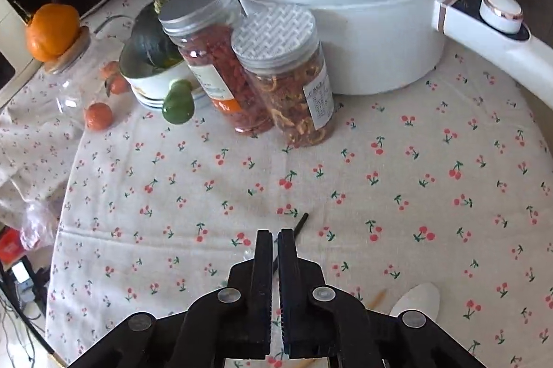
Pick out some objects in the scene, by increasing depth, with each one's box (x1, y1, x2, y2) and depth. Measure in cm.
- jar of dried food: [232, 5, 334, 147]; 16.9 cm
- orange fruit: [25, 3, 80, 62]; 23.5 cm
- clear glass jar: [44, 27, 114, 127]; 29.6 cm
- small orange tomato: [100, 61, 120, 80]; 33.8 cm
- small orange tomato: [84, 103, 113, 131]; 34.2 cm
- small orange tomato: [107, 73, 130, 95]; 36.7 cm

